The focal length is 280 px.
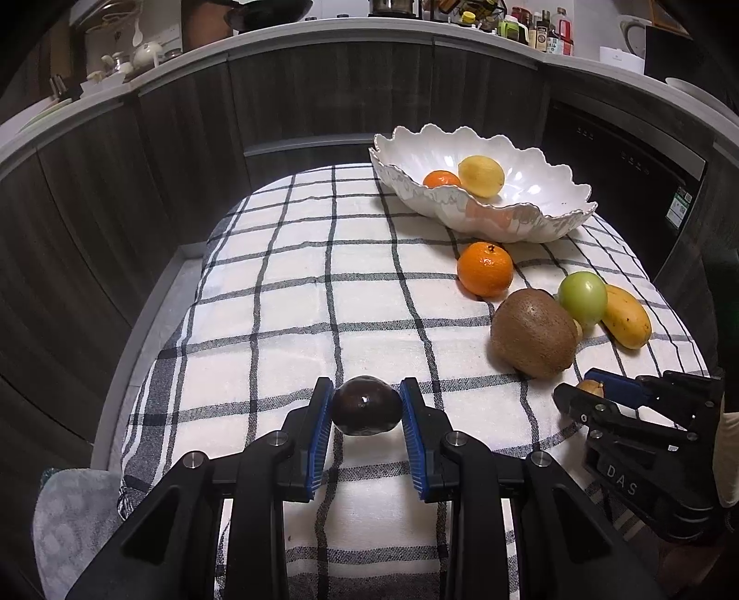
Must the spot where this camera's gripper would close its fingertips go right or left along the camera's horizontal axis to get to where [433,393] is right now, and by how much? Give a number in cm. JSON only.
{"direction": "right", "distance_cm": 4.2}

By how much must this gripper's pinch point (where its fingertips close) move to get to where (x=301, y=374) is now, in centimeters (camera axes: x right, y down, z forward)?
(-4.1, 0.4, 4.6)

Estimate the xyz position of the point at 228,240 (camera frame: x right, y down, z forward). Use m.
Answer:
(-0.154, -0.082, 0.284)

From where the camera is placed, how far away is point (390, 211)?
0.318m

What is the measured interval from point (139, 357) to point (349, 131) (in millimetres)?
1006

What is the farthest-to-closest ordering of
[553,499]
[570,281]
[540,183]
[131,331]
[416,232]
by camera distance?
[131,331] > [540,183] > [416,232] > [570,281] > [553,499]

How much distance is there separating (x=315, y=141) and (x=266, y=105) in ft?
0.655

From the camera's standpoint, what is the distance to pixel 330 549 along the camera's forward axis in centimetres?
10.5

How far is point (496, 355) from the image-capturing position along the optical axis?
18.7 cm

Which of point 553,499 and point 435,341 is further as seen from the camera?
point 435,341

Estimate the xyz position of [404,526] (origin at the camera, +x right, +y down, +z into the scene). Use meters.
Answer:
(0.020, 0.108, 0.114)

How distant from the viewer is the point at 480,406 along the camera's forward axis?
161 mm

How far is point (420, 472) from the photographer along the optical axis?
0.067m

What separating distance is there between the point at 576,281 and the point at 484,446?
0.621 ft

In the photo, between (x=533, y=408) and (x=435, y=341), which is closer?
(x=533, y=408)

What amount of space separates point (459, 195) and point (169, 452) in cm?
28.5

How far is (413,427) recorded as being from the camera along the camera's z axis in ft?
0.275

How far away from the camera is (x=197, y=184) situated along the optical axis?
802 mm

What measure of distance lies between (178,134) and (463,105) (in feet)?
3.025

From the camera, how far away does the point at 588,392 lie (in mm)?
130

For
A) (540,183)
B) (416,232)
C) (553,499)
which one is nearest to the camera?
(553,499)

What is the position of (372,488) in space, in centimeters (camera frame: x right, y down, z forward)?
(0.3, 9.2, 12.9)

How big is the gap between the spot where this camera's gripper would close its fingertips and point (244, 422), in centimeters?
8.3

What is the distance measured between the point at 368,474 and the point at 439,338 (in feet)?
0.347

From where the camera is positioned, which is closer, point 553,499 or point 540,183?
point 553,499

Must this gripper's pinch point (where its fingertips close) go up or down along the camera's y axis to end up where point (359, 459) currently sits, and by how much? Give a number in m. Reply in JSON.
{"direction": "down", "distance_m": 0.045}

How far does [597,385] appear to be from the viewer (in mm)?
138
